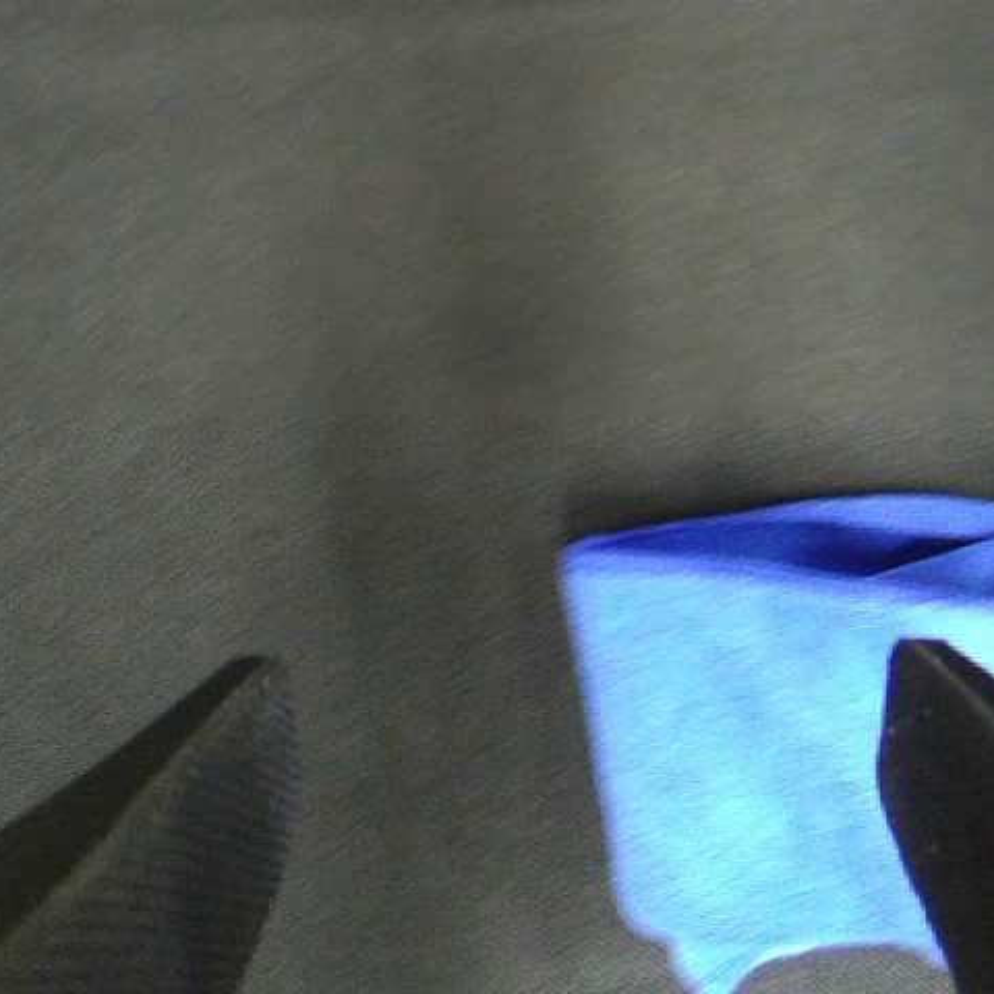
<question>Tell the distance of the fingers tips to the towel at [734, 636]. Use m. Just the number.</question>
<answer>0.191</answer>
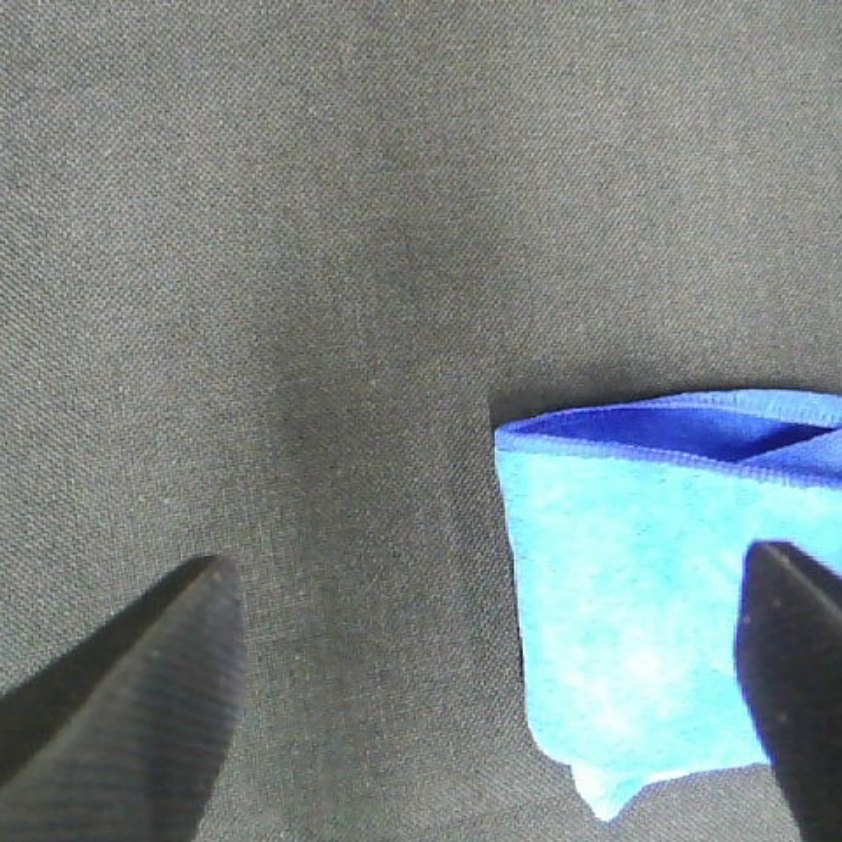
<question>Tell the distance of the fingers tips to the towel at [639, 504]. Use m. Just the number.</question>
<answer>0.174</answer>
